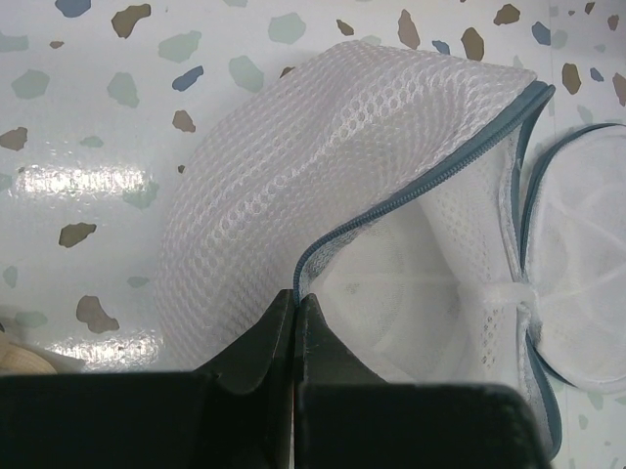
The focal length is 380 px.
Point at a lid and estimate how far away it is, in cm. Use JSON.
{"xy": [574, 212], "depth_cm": 22.8}
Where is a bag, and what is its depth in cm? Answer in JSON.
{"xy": [375, 163], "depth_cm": 14.9}
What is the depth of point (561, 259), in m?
0.23
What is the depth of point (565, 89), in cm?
22.9
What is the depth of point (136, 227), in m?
0.17
